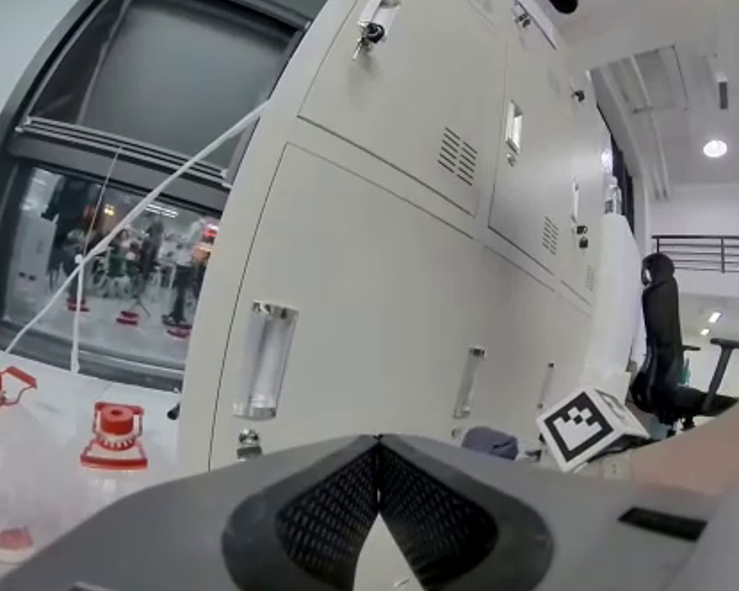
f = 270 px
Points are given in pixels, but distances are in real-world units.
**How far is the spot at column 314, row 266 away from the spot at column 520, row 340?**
Straight line: 0.394 metres.

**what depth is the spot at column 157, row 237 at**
Somewhere near 0.744 metres.

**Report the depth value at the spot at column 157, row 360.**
It's about 0.767 metres away.

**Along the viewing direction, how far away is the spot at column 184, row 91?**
Estimated at 0.706 metres.

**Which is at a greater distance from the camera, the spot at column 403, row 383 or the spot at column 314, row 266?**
The spot at column 403, row 383 is further away.

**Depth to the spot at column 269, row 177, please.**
The camera is 0.223 metres from the spot at column 269, row 177.

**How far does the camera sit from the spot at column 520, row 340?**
Depth: 0.443 metres.

